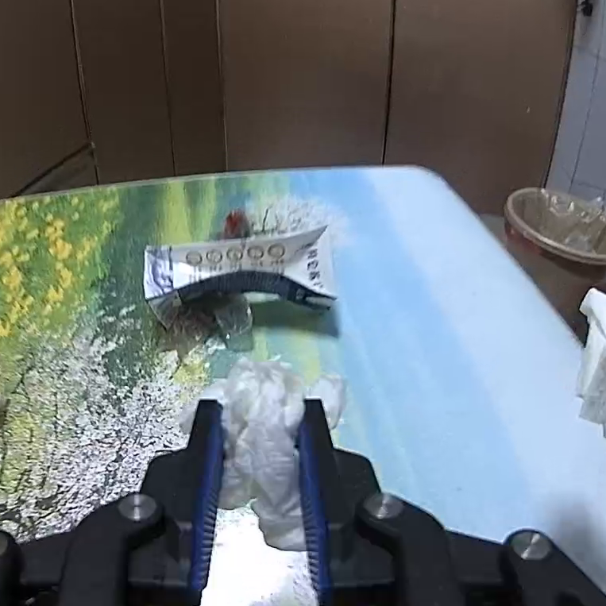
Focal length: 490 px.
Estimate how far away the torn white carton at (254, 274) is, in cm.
32.1
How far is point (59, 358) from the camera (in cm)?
30.9
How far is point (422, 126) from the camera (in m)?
1.147
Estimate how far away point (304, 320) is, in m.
0.337
